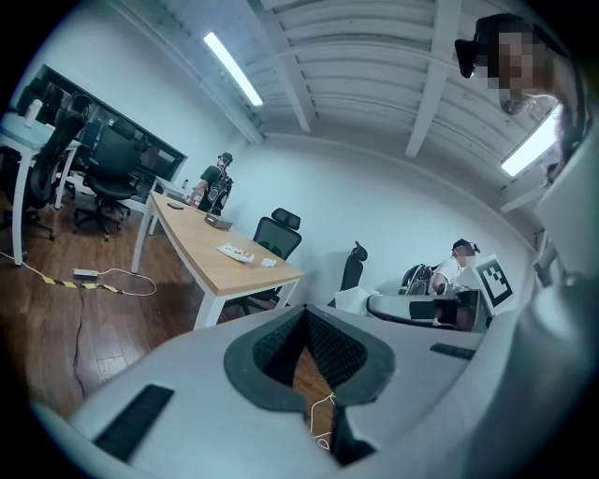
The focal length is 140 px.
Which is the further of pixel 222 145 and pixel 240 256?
pixel 222 145

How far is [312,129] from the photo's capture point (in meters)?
2.156

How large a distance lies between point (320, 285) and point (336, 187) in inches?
54.33

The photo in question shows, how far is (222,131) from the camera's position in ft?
8.004

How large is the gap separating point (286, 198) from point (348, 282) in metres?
1.514

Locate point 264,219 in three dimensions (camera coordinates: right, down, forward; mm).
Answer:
(-426, -211, 1600)

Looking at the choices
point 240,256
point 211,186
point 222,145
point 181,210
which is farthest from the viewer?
point 222,145

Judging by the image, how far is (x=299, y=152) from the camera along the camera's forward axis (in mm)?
2270

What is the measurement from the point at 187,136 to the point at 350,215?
333.4 centimetres

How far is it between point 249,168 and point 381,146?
7.837 feet

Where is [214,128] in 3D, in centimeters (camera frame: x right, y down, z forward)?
(-183.5, -232.3, 227.9)

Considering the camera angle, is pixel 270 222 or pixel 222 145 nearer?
pixel 270 222

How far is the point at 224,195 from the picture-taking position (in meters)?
1.677

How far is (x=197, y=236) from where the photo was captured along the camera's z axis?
597mm

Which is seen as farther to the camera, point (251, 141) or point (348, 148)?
point (251, 141)

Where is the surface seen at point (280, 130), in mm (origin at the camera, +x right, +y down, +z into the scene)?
(-419, -2162, 2430)

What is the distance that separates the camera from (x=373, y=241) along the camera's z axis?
1.654 meters

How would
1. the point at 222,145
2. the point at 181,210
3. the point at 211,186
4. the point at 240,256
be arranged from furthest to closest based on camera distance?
the point at 222,145
the point at 211,186
the point at 181,210
the point at 240,256

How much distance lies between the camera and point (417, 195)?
5.061ft

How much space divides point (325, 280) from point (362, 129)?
2404 millimetres

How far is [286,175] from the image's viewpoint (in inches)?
88.50

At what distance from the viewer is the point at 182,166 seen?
7.203 ft

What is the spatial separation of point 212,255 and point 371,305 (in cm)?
55.6
